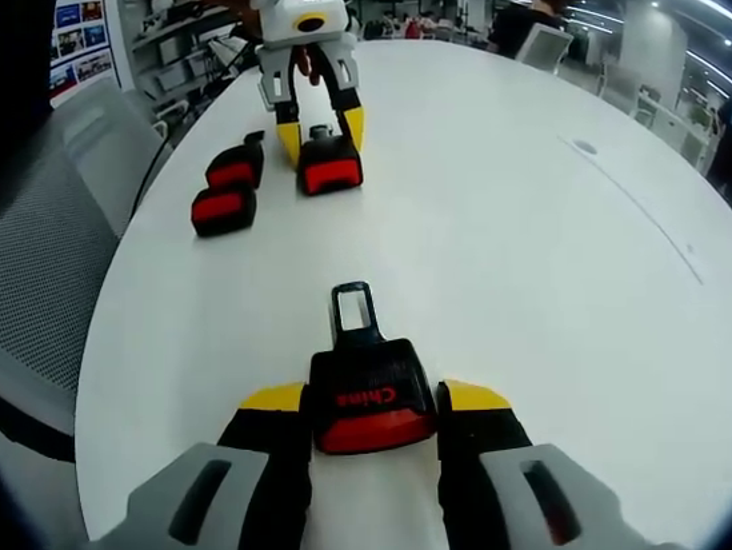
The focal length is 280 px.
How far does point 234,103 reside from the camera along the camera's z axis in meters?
0.500

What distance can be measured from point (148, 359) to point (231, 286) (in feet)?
0.264

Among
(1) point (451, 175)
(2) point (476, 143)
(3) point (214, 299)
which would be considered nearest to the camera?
(3) point (214, 299)

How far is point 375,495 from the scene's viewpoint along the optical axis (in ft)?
0.312

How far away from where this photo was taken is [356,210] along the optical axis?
212mm

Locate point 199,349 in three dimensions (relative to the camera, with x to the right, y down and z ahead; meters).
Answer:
(-0.101, 0.046, 0.145)

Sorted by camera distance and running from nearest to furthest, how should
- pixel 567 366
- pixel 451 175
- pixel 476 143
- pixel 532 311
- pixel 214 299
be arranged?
pixel 567 366
pixel 532 311
pixel 214 299
pixel 451 175
pixel 476 143

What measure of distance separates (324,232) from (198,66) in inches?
109.16

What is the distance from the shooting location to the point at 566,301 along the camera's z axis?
14.6cm

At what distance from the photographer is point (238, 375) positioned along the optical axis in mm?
135

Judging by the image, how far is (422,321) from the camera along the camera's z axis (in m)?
0.150

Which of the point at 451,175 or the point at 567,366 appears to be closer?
the point at 567,366

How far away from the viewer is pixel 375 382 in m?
0.105

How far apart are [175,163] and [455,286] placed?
1.352 ft

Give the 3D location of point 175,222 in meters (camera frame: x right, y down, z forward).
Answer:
(-0.188, -0.051, 0.229)

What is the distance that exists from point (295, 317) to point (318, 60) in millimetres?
247

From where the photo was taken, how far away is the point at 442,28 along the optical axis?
3.730 m

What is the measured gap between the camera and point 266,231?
20.6 centimetres

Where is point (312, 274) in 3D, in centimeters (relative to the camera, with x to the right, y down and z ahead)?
(-3.4, 0.0, 17.6)

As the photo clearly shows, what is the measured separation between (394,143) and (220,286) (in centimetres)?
22.5

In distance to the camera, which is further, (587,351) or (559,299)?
(559,299)

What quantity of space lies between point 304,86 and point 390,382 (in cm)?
63.7

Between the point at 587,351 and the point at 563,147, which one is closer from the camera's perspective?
the point at 587,351
